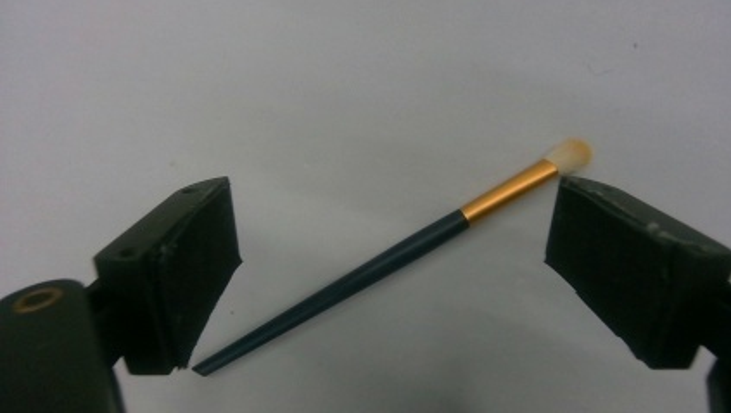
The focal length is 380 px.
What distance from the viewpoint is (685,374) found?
0.12 m

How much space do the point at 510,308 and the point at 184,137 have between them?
5.29 inches

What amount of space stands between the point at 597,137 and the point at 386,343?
103 millimetres

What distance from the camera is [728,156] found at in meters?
0.13

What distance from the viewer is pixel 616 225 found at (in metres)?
0.07

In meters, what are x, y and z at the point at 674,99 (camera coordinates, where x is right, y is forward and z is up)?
(0.107, 0.129, 0.037)

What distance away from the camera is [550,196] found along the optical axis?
130 millimetres

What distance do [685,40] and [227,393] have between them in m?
0.20

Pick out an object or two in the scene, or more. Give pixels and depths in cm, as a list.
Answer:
- brush [381, 261]: 12.9 cm

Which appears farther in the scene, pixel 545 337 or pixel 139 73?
pixel 139 73

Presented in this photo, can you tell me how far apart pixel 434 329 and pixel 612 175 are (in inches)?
3.19

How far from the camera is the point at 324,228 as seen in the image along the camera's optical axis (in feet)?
0.44

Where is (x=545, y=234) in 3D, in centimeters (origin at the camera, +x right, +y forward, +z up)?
(6.2, 12.9, -0.9)

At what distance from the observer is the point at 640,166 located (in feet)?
0.42

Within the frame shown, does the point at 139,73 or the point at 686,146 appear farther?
the point at 139,73

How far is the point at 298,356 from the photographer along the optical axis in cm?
13.1

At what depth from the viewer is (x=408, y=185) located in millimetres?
134
